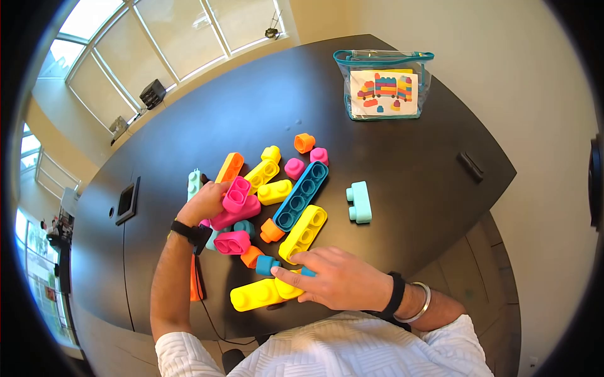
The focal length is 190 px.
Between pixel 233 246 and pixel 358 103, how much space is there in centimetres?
51.2

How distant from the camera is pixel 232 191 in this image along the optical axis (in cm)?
40.2

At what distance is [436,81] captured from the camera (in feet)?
1.793

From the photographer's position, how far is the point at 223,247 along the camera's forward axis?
391 millimetres

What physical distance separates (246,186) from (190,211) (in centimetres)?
15.2

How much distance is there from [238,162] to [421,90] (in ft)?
2.014

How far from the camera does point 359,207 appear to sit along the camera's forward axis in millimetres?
399

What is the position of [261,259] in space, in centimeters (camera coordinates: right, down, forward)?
(-9.7, 16.1, 37.7)

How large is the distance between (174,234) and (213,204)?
0.109 meters

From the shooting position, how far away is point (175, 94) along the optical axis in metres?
1.767

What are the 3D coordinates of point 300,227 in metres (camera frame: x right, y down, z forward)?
(-0.015, 0.093, 0.397)

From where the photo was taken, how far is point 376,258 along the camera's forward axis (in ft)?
1.945

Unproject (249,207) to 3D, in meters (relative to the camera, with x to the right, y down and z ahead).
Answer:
(-0.134, 0.056, 0.433)

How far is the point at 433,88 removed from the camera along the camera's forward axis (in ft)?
1.719

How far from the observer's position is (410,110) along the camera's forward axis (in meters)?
0.513

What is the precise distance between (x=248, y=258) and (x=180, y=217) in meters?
0.171

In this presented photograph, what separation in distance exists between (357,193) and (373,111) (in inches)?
11.28

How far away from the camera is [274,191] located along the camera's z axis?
459 mm
